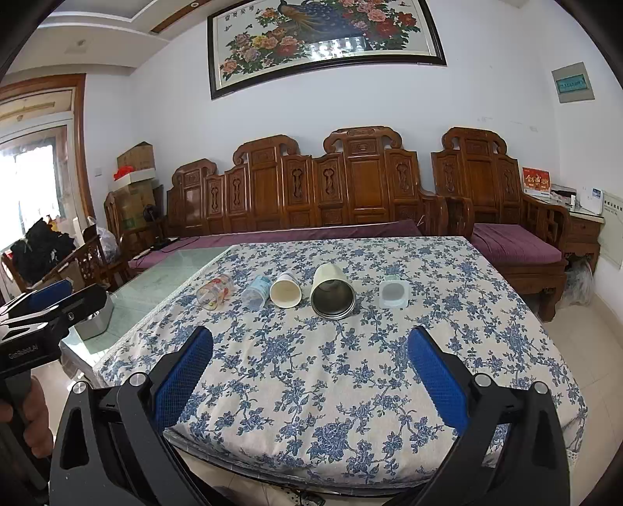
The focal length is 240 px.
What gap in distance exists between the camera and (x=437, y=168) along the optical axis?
1.327 m

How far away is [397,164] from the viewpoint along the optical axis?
138.7 cm

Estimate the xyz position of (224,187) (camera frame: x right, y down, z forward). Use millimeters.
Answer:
(-673, -591, 1747)

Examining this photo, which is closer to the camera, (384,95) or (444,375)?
(444,375)

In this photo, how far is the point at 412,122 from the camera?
1301mm

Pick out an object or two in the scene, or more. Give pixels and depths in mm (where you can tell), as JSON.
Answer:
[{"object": "cream steel-lined tumbler", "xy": [331, 291], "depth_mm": 487}, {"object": "white paper cup", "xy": [285, 293], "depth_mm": 542}, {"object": "blue-flowered tablecloth", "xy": [331, 370], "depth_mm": 358}, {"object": "window", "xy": [27, 183]}]

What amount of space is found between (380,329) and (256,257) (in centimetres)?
58.0

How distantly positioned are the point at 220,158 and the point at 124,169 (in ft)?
3.225

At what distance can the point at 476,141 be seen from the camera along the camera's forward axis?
1.175 m

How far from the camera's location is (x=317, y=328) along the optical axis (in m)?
0.465

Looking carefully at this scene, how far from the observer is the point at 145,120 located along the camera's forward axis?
5.662ft

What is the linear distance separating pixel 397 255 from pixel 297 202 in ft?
3.363

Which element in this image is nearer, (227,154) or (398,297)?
(398,297)

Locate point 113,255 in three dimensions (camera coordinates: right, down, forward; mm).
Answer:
(-1627, -53, 1487)

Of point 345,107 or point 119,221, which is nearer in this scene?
point 345,107

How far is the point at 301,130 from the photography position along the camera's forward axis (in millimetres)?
1511

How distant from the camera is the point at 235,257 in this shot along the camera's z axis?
89.4 cm

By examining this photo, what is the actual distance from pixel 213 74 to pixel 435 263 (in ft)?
6.920
